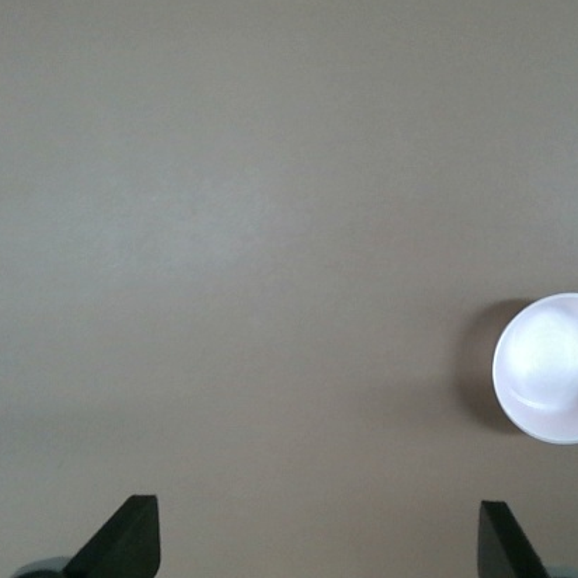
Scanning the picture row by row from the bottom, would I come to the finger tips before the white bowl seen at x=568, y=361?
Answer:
Yes.
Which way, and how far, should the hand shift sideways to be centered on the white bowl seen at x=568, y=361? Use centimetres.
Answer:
My estimate is 19.6 centimetres right.
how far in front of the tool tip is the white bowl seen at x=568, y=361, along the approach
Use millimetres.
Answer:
308 millimetres from the fingertips.
